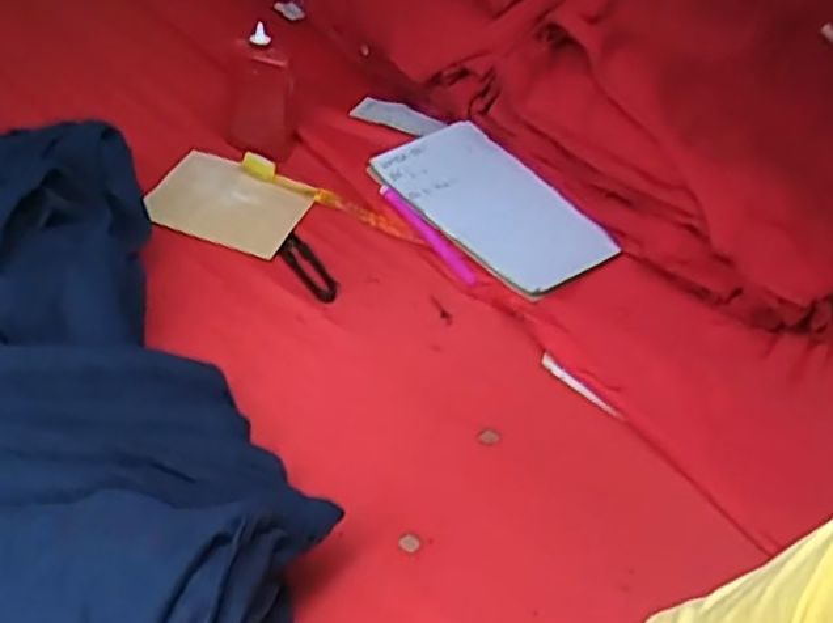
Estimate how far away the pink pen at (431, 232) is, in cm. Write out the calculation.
Edge pixels: (384, 185), (476, 283)
Actual span across the view: about 11.1 cm
Span in pixels = sqrt((476 - 384)^2 + (283 - 185)^2) = 134 px
Focal length: about 880 px
Depth = focal length * actual span / span in pixels = 880 * 11.1 / 134 = 72.9 cm
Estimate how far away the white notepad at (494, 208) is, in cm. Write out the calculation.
Edge pixels: (370, 161), (619, 252)
Actual span across the view: about 22.9 cm
Span in pixels = sqrt((619 - 370)^2 + (252 - 161)^2) = 265 px
Depth = focal length * actual span / span in pixels = 880 * 22.9 / 265 = 76.0 cm
